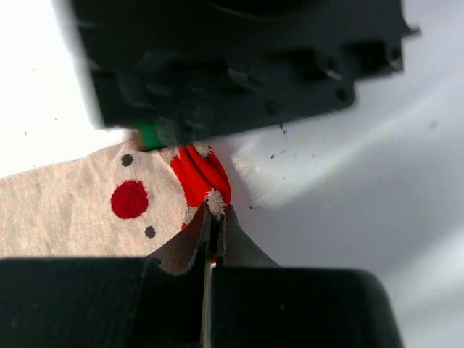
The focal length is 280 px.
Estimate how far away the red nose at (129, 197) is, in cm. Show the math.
True span ≈ 2.2 cm
Endpoints: (129, 180), (129, 218)
Span in pixels = 218 − 180 = 38 px
Distance from the camera = focal length × true span ÷ span in pixels = 280 × 2.2 ÷ 38 = 16.2 cm
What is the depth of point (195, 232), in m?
0.10
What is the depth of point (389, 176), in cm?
15.2
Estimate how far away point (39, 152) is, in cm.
19.0
